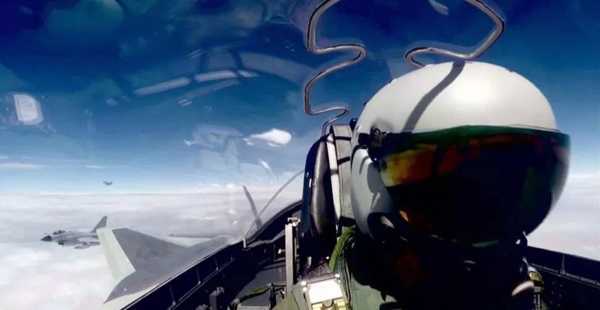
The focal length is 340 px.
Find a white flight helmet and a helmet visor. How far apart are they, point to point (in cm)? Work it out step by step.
White flight helmet: pixel (457, 155), depth ≈ 42.7 cm
Helmet visor: pixel (474, 180), depth ≈ 42.7 cm
Gap across the image ≈ 3.8 cm
Depth gap = 42.7 - 42.7 = 0.0 cm
Total distance = √(gap across the image² + depth gap²) = √(3.8² + 0.0²) = 3.8 cm
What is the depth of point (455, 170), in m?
0.430
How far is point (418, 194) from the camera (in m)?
0.453
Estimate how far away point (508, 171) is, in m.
0.425
